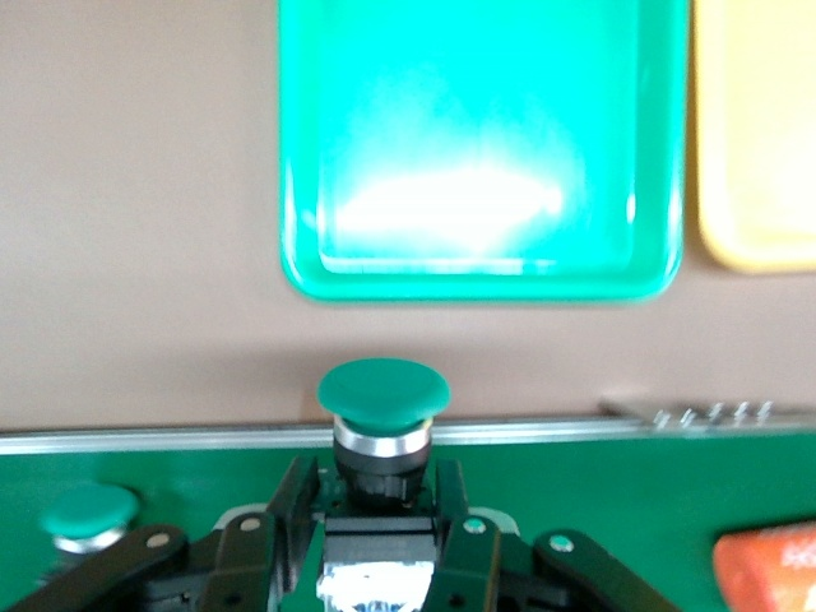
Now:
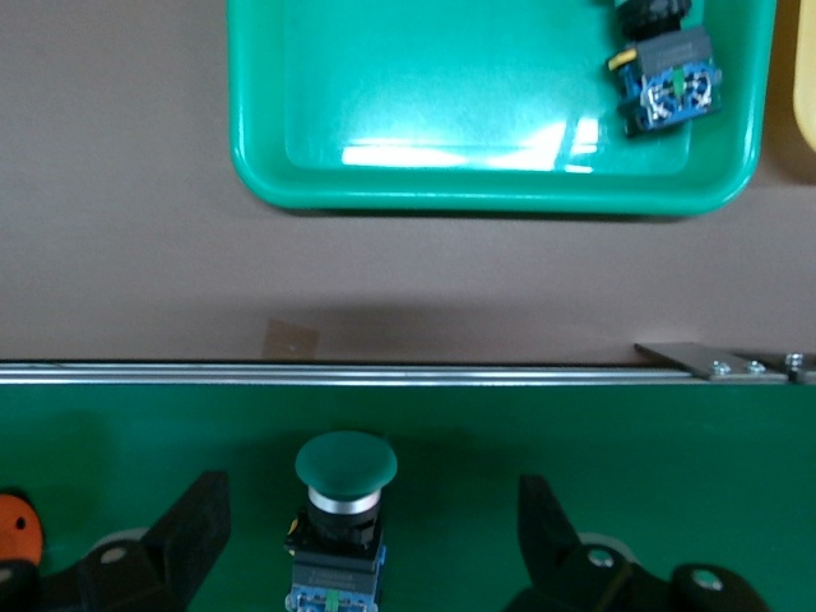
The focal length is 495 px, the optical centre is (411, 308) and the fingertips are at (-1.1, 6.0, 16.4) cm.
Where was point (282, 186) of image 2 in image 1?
[321, 288]
